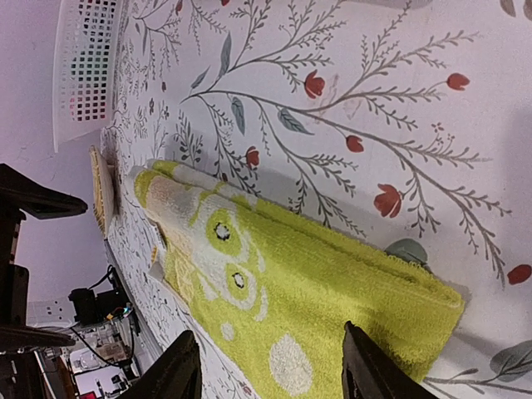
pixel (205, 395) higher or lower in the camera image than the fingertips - lower
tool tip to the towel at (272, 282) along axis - 3.7 cm
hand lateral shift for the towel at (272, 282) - 0.1 cm to the right
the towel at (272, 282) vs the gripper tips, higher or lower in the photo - higher
